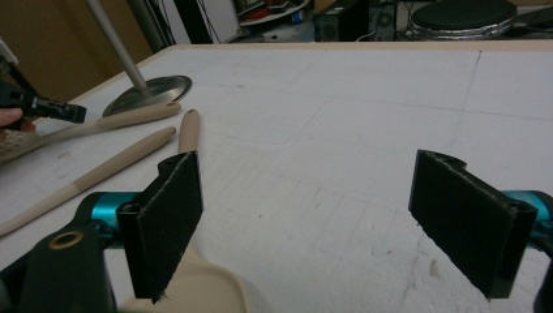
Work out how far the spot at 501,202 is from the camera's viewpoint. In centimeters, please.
Approx. 6.4 cm
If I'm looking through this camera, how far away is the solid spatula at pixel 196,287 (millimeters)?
Approx. 181 mm
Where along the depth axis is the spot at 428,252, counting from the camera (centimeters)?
Approx. 16.7 cm
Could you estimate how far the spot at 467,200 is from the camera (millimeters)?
Approx. 74 mm
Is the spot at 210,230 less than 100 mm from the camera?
Nope
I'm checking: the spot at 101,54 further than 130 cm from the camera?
Yep
